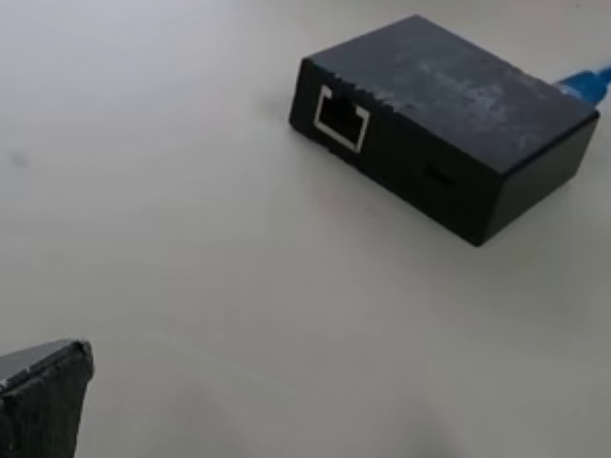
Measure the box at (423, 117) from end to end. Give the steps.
Physical span: about 6.2 cm
Edges: (307, 56), (556, 187)
Span in pixels = sqrt((556 - 307)^2 + (187 - 56)^2) = 281 px
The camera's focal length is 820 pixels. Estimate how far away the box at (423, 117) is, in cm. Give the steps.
Distance = focal length * physical span / span in pixels = 820 * 6.2 / 281 = 18.1 cm
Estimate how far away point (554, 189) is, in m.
0.185
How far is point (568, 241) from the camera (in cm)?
17.1
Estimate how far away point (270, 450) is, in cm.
11.9
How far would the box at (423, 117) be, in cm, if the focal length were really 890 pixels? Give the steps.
Distance = focal length * physical span / span in pixels = 890 * 6.2 / 281 = 19.6 cm
